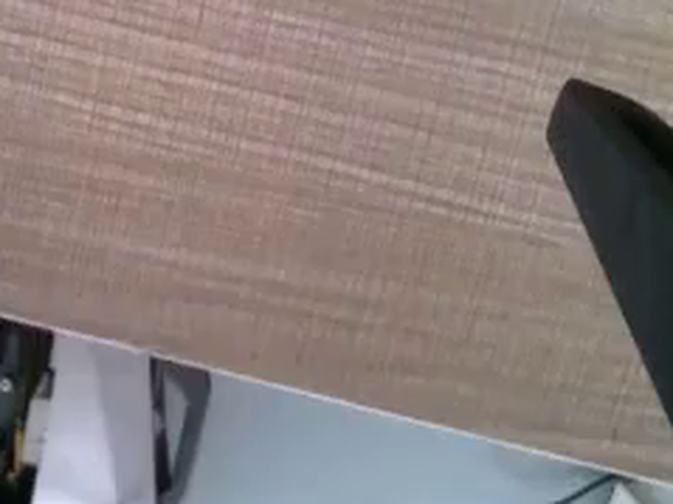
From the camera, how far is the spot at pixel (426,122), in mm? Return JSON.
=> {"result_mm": 248}
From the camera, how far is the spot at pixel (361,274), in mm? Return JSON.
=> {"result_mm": 256}
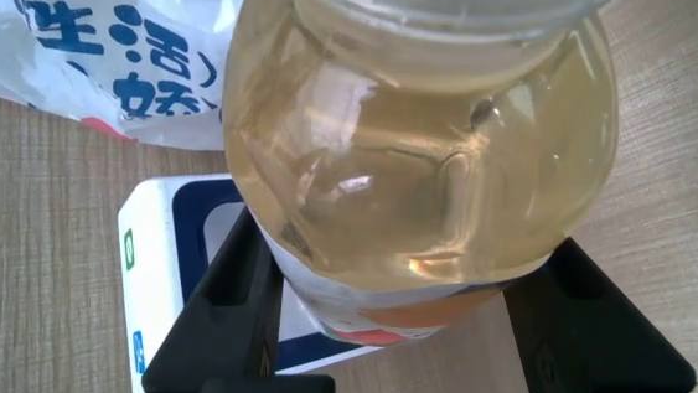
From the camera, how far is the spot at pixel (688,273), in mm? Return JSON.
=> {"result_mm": 299}
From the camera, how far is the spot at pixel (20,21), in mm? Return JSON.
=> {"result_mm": 156}
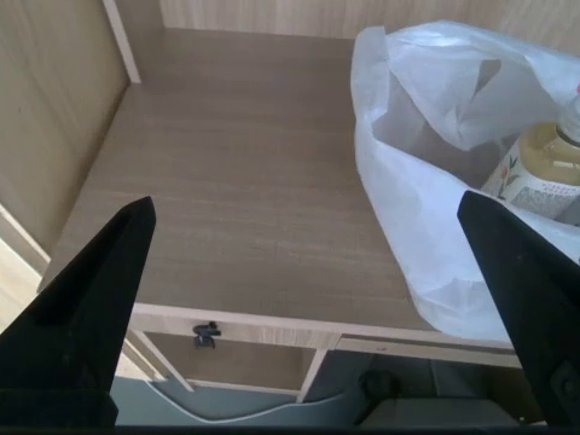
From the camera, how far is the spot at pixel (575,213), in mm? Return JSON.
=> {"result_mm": 412}
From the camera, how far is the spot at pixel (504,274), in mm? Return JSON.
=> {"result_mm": 109}
